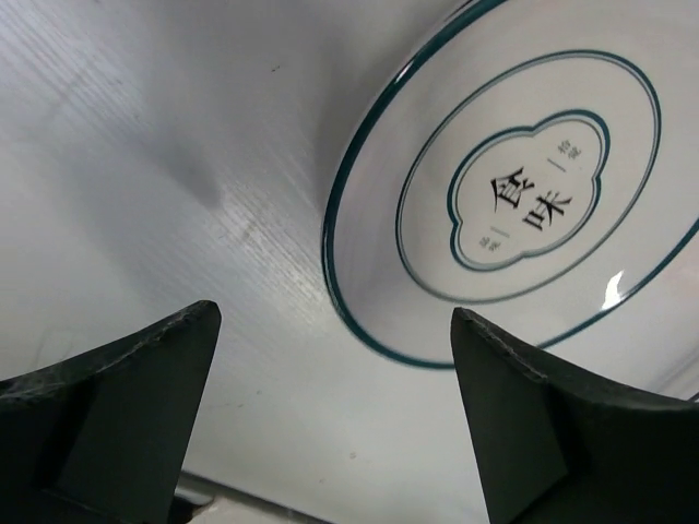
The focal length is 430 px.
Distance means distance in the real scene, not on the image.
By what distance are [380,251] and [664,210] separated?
152mm

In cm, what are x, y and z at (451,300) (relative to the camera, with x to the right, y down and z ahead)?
(5.4, 1.8, 22.8)

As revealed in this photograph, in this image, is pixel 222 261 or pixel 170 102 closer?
pixel 170 102

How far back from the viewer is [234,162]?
0.153 metres

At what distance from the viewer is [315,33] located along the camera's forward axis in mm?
132

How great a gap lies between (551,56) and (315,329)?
0.510 ft

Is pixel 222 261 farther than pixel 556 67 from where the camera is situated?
Yes

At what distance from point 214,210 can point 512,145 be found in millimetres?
122

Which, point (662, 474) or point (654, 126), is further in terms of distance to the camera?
point (654, 126)

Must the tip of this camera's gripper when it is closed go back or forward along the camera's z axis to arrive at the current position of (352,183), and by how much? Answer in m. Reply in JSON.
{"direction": "forward", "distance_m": 0.020}

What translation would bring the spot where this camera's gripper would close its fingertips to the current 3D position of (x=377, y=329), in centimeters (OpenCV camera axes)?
(2.1, 1.7, 8.0)

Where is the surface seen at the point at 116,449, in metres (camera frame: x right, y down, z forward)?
(-0.048, 0.038, 0.088)

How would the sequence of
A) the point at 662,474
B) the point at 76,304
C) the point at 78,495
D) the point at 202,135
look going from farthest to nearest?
the point at 76,304
the point at 202,135
the point at 78,495
the point at 662,474

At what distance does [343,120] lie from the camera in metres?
0.152

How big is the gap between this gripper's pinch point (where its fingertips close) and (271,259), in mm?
49

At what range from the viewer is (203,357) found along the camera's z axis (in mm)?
137

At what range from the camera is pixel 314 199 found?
170 mm

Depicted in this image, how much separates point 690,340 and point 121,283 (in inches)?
15.00

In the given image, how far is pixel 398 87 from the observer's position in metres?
0.149

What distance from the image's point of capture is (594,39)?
0.152 metres

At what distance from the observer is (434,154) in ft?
0.553

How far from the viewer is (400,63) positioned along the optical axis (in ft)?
0.470

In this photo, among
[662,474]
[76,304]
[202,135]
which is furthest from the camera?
[76,304]

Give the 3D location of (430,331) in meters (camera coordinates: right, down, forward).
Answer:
(0.046, 0.037, 0.241)

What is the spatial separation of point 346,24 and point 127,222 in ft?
0.343

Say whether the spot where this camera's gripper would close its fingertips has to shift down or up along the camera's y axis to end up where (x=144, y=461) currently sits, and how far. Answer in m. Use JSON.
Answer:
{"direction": "down", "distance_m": 0.029}

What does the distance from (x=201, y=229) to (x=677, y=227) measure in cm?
24.4
